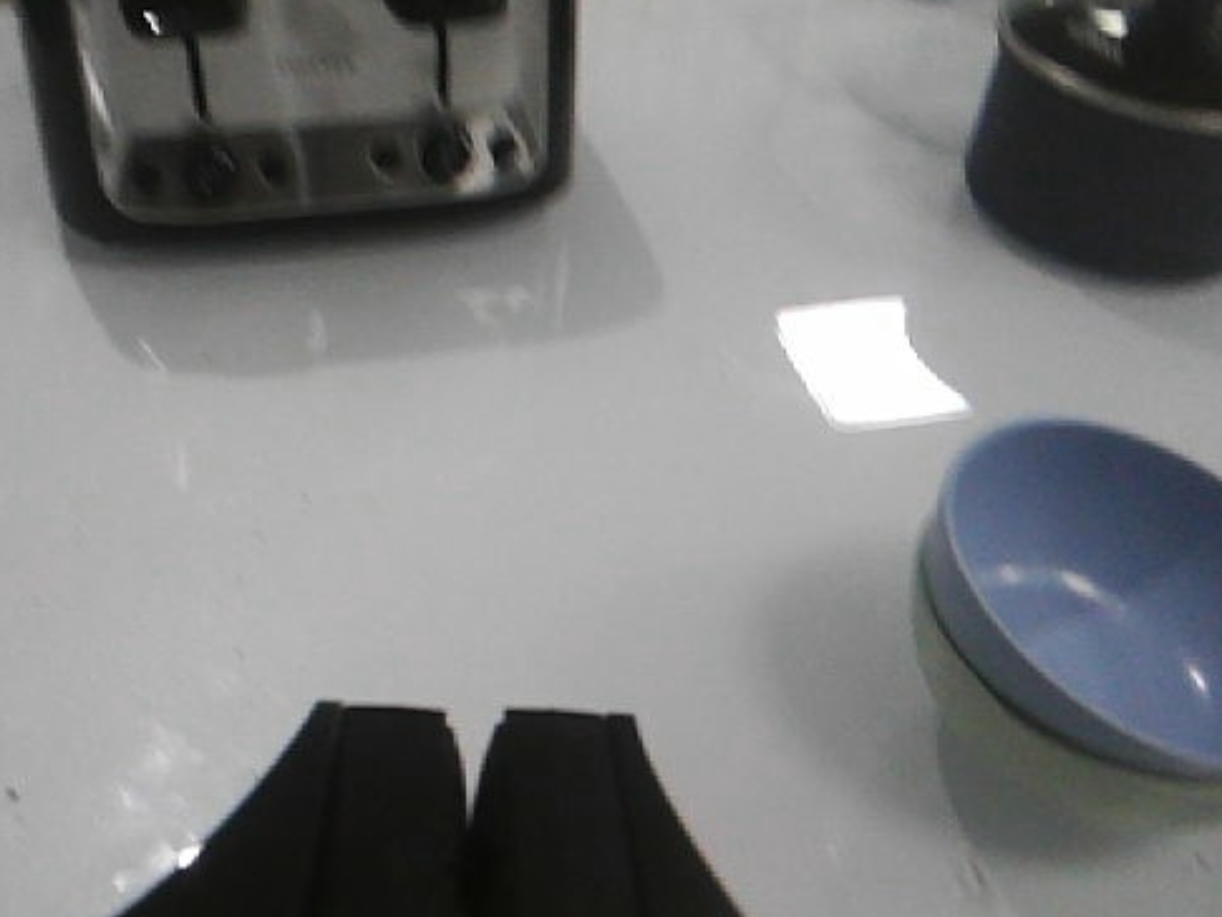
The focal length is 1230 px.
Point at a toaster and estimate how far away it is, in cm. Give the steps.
Pixel: (207, 96)
Endpoints: (36, 104), (570, 104)
Size in the image = 570 - 36 = 534 px
Physical size ≈ 25.1 cm
Depth = focal length * physical size / size in the image = 1230 * 25.1 / 534 = 57.8 cm
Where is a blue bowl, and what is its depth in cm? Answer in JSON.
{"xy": [1104, 575], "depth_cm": 44.8}
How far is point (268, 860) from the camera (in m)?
0.089
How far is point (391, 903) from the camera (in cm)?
8.8
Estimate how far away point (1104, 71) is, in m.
0.595
